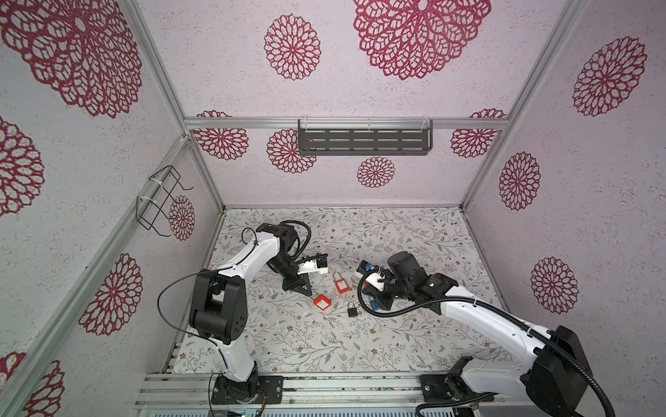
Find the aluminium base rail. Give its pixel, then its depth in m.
(398, 390), 0.770 m
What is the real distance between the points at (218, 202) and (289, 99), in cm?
60.7
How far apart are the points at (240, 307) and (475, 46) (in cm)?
96.9
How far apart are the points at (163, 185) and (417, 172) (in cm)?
97.7
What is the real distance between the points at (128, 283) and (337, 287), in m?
0.637
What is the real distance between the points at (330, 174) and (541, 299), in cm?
89.0
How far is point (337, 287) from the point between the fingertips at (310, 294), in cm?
16.3
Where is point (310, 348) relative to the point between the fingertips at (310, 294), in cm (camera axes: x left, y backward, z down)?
0.0, -1.3, 17.5
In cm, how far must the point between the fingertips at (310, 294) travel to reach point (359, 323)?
21.1
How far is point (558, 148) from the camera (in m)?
0.770
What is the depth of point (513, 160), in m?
0.961
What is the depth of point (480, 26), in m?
0.741
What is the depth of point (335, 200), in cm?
126.1
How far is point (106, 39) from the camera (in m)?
0.635
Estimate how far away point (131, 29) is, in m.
0.708
